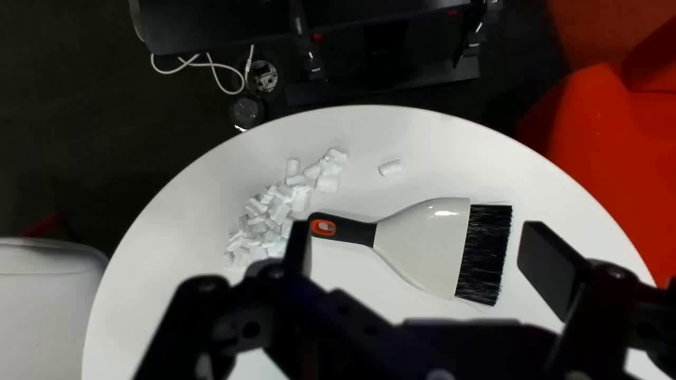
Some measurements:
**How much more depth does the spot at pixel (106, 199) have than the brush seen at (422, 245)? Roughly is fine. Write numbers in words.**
Seventy-two centimetres.

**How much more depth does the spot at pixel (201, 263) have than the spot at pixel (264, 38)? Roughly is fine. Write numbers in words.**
Twelve centimetres.

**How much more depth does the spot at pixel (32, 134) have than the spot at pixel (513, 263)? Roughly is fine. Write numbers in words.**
Seventy-three centimetres.

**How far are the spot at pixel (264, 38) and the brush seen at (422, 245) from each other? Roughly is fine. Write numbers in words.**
Thirty-six centimetres.

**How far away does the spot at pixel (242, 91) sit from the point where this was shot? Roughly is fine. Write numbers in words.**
One hundred twenty-six centimetres.

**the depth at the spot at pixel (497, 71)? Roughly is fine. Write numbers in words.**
One hundred twenty-six centimetres.

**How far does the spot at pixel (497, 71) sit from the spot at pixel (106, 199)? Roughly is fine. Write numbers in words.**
One hundred thirty-six centimetres.

